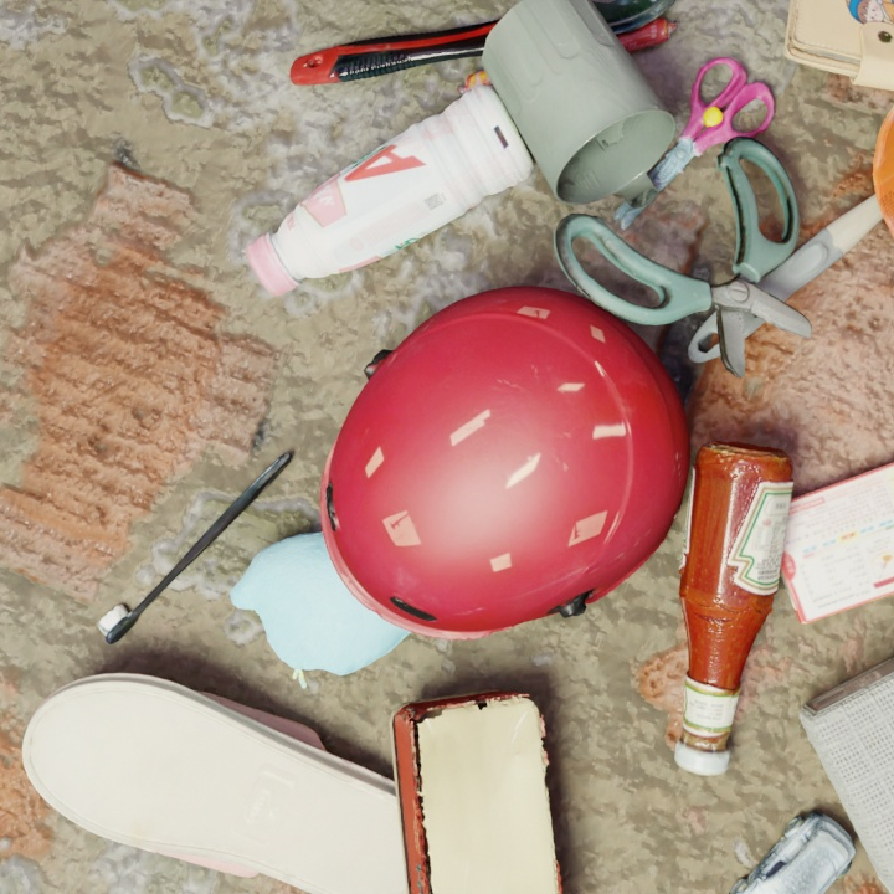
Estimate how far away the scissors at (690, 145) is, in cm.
76.3
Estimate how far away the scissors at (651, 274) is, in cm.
69.8
